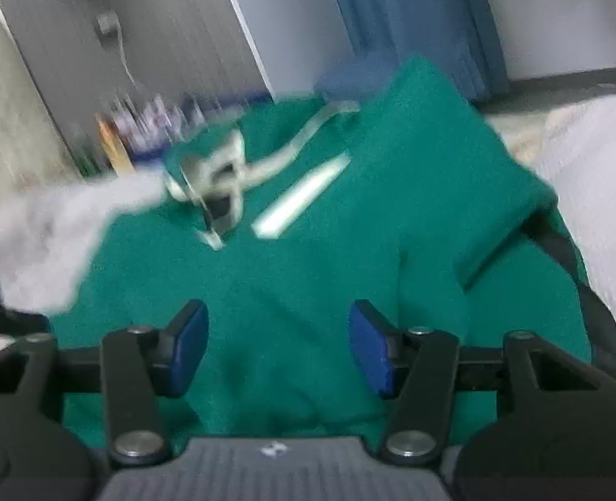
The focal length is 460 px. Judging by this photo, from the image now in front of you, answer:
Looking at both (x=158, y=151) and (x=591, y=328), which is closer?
(x=591, y=328)

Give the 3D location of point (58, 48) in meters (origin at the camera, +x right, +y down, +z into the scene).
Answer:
(-0.743, -0.592, 1.125)

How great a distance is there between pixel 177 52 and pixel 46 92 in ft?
1.398

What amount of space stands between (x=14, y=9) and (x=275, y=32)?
823mm

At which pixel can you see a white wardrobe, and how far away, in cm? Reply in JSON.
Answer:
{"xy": [157, 0], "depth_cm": 118.7}

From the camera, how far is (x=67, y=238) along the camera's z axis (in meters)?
0.638

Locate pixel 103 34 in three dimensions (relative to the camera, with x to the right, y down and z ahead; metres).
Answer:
(-0.658, -0.691, 1.261)

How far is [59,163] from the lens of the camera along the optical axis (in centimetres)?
112.1

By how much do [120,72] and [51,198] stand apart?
2.718 feet

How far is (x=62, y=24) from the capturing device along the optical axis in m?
1.124

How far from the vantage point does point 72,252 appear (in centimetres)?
60.3

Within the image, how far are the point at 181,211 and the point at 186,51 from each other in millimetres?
983

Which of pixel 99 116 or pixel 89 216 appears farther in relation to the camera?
pixel 99 116

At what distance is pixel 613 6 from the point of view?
4.708 ft

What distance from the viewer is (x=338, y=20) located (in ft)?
5.926

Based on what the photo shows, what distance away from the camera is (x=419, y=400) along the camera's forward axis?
0.235ft

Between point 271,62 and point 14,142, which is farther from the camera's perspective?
point 271,62

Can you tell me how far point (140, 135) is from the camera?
1.308 metres
